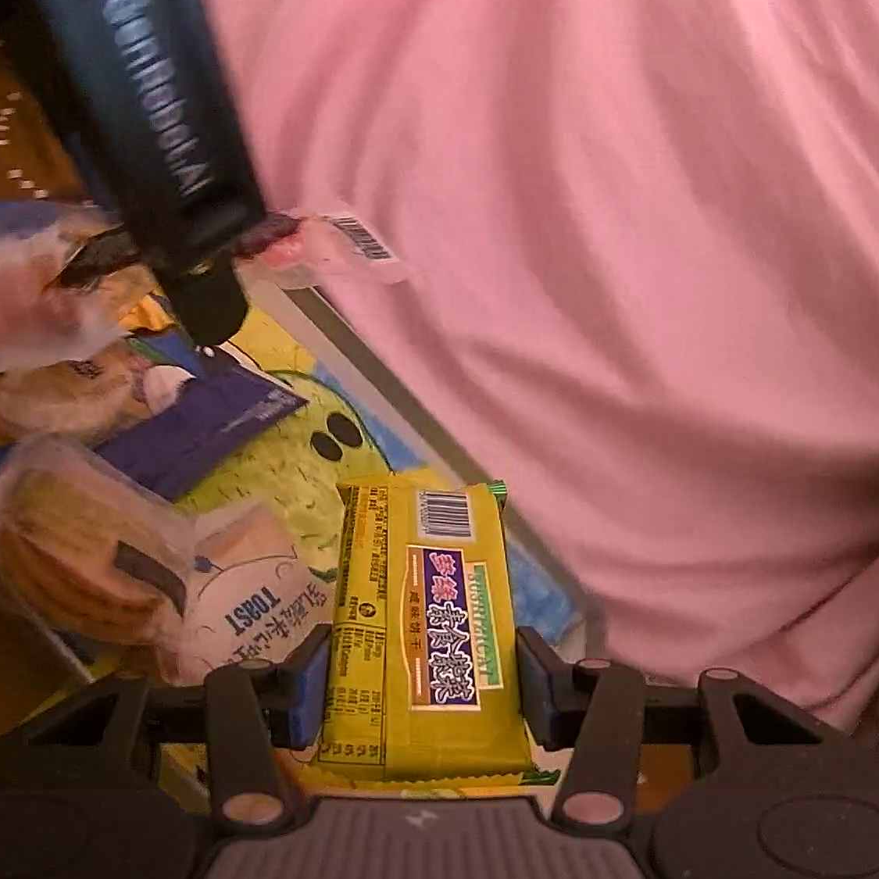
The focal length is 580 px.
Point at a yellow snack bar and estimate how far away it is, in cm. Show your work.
Pixel: (424, 672)
Opposite edges: (332, 630), (513, 626)
Span in the image = √((513 - 332)² + (630 - 626)²) = 181 px
Real span ≈ 4.4 cm
Depth = focal length · real span / span in the image = 580 · 4.4 / 181 = 14.1 cm
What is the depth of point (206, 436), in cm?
21.9
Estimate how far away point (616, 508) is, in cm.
35.7
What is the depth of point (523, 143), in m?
0.315
